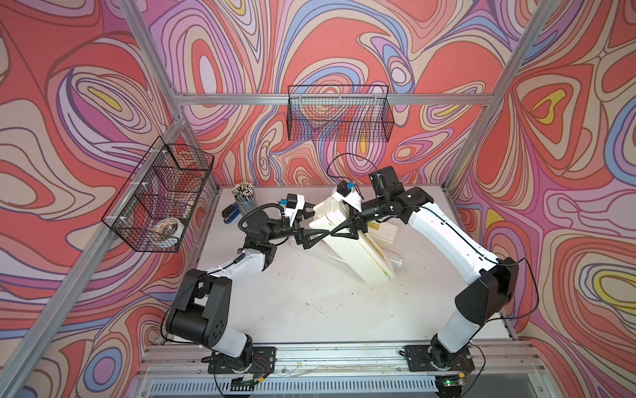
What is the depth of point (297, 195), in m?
0.66
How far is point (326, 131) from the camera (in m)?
1.05
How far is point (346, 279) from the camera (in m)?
0.92
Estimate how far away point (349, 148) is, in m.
1.11
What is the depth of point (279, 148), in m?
1.10
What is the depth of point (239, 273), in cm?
53.8
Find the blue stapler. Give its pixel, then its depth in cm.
(229, 212), 106.6 cm
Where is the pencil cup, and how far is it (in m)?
(243, 193), 0.950 m
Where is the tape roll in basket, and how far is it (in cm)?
(172, 227), 74.3 cm
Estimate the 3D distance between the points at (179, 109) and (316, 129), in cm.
52.9
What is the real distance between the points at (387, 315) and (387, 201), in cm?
46.1
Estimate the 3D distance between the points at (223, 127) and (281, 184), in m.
0.38
